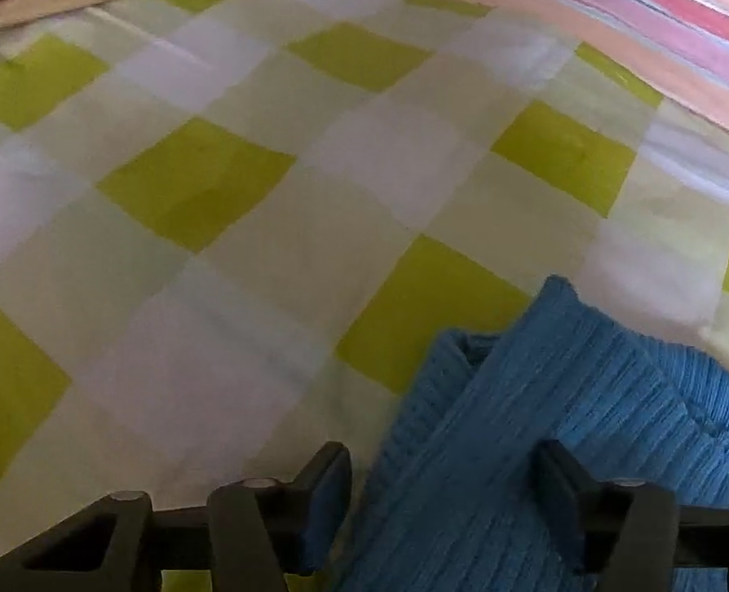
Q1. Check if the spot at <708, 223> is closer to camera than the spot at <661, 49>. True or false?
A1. true

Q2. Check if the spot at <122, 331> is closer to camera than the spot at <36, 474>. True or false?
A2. false

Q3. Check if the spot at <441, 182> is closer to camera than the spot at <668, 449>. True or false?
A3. false

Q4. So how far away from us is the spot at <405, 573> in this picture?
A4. around 11.5 cm

